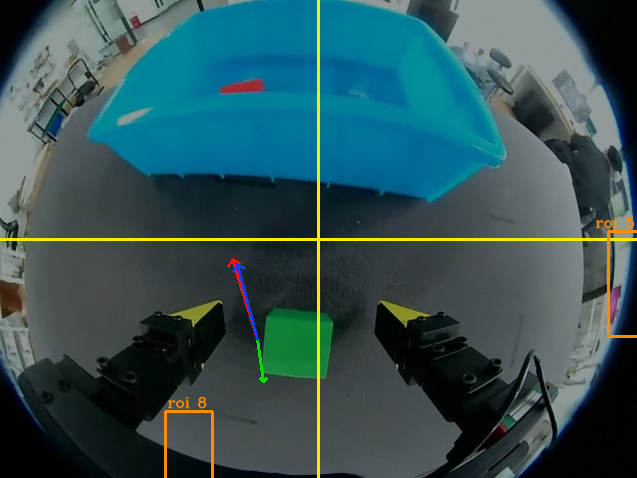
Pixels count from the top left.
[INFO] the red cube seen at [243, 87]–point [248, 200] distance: 0.078 m
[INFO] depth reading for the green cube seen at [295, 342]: 0.084 m
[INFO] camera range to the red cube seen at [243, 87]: 0.111 m
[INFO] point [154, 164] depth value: 0.112 m
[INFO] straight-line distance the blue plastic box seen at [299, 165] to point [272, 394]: 0.138 m
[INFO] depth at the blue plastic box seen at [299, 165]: 0.110 m
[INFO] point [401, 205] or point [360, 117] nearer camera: Point [360, 117]
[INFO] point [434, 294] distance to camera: 0.115 m
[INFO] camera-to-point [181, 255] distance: 0.121 m
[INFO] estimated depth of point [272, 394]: 0.101 m
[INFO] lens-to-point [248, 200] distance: 0.128 m
